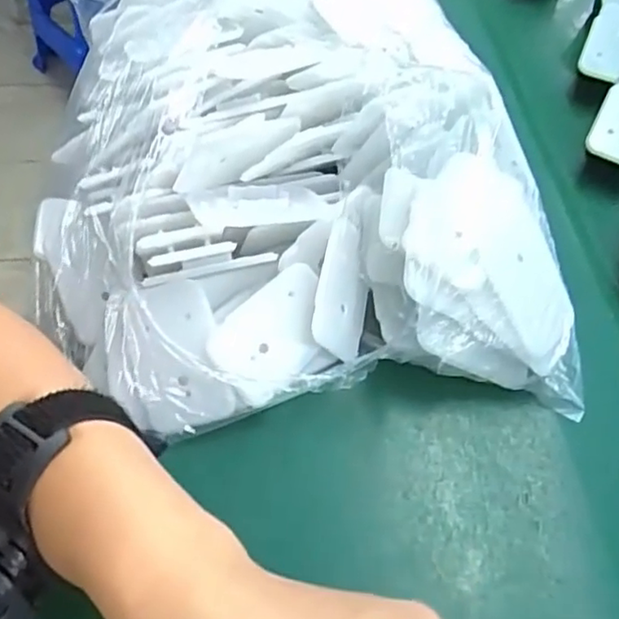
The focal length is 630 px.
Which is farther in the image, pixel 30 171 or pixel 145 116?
pixel 30 171

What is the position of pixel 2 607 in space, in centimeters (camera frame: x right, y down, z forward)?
(-10.4, 10.1, 21.5)

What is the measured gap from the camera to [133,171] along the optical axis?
1.045 feet

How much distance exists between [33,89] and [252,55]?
1316mm

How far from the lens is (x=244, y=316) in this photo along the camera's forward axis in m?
0.31

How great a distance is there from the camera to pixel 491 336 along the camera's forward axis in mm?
303

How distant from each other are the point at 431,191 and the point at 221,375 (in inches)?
5.30

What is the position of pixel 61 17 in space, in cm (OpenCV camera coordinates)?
(-59.4, -69.9, 144.8)

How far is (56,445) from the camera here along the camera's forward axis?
0.753ft

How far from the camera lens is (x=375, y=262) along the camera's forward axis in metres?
0.34

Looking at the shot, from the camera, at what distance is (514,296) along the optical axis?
0.30m

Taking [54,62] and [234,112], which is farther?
[54,62]

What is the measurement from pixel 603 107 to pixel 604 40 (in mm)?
75

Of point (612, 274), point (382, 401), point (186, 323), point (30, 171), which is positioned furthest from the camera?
point (30, 171)

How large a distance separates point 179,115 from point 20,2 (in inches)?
61.67

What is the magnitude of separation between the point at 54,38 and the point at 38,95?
150mm

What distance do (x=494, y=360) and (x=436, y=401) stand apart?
3.8 cm

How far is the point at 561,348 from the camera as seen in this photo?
12.36 inches

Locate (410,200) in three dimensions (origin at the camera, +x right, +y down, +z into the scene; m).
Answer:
(0.049, -0.054, 0.313)

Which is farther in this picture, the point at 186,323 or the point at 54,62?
the point at 54,62

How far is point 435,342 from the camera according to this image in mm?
301

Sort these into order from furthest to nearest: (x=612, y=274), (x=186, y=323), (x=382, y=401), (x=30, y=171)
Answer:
(x=30, y=171) → (x=612, y=274) → (x=382, y=401) → (x=186, y=323)

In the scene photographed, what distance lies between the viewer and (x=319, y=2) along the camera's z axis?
13.87 inches
